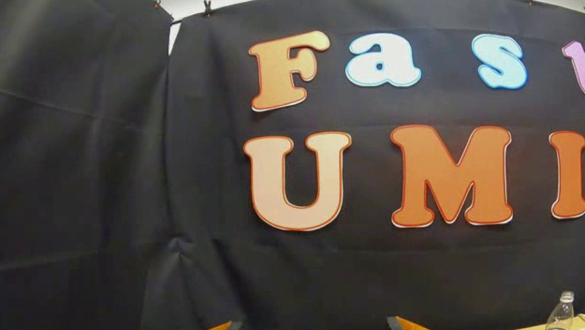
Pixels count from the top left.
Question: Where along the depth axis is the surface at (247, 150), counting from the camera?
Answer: About 855 millimetres from the camera.

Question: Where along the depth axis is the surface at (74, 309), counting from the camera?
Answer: About 442 millimetres from the camera.

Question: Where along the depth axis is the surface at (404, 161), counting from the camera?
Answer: About 731 millimetres from the camera.

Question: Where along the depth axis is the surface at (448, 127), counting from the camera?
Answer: About 710 millimetres from the camera.

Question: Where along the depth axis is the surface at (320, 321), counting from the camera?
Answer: About 749 millimetres from the camera.

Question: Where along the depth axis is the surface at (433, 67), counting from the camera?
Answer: About 742 millimetres from the camera.

